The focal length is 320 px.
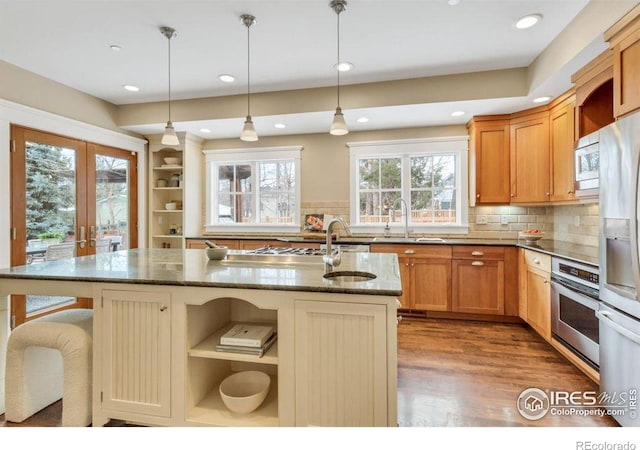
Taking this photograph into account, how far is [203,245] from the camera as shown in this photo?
4754 millimetres

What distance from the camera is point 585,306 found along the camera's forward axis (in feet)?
7.65

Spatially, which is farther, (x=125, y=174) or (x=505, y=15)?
(x=125, y=174)

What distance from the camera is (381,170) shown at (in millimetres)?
4617

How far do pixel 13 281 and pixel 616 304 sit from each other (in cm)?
351

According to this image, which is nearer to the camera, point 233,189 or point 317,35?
point 317,35

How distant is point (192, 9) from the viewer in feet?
7.72

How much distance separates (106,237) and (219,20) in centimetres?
316

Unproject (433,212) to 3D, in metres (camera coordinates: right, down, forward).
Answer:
(1.56, -0.17, 4.46)

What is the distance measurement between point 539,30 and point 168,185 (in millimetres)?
4888

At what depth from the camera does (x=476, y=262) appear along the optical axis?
3.67m

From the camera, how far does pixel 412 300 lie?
3822mm

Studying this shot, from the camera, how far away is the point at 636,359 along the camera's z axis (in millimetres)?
1724

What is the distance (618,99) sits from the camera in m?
2.08

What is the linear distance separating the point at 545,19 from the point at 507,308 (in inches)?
109

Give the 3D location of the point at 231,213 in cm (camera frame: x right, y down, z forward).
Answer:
(-142, -18, 521)

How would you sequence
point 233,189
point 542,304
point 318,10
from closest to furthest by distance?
point 318,10 < point 542,304 < point 233,189

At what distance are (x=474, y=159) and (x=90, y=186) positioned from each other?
4.68 metres

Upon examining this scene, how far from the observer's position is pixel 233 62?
3146 mm

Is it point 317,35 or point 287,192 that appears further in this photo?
point 287,192

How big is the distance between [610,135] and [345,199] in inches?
121

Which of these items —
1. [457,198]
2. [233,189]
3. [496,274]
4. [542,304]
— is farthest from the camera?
[233,189]

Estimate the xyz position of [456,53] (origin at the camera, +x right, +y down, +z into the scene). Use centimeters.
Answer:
(124, -156, 296)
